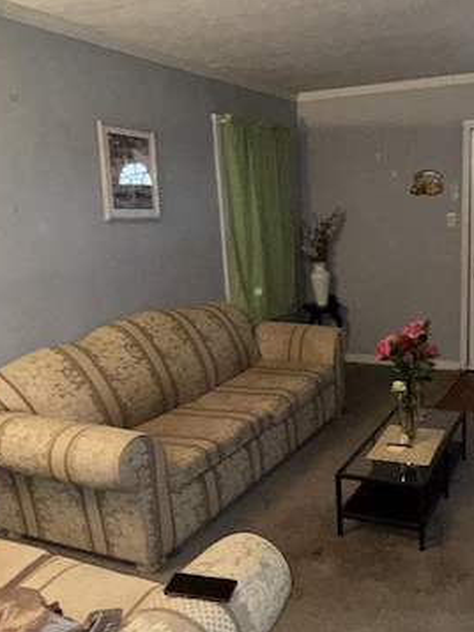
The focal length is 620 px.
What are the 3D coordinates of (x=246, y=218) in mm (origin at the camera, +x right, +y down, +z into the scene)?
(113, -671, 4441)

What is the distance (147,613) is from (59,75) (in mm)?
2713

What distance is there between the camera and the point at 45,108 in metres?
3.20

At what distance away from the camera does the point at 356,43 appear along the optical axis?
11.8ft

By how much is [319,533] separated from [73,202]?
2.03 m

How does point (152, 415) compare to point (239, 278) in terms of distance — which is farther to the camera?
point (239, 278)

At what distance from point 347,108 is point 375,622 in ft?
13.2

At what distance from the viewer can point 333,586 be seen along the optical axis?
2.28 meters

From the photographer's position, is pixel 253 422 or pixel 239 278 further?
pixel 239 278

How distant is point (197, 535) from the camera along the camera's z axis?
110 inches

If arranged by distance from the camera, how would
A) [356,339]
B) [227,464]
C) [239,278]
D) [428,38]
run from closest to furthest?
[227,464] < [428,38] < [239,278] < [356,339]

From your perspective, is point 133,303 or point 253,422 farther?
point 133,303

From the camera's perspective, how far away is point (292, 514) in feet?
9.32

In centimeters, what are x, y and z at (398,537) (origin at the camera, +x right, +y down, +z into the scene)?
(71, 97, 255)

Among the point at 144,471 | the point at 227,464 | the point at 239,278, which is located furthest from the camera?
the point at 239,278

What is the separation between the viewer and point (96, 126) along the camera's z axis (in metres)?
3.46

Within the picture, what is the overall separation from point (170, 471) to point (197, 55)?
8.41 ft

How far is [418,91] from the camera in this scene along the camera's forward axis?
462 cm

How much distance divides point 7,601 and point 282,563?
2.02 ft

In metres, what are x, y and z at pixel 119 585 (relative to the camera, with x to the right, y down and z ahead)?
(-0.30, 0.73, 1.72)

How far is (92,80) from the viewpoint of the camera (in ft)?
11.3

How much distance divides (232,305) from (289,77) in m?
1.77

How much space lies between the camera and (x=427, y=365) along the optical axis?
2632 millimetres
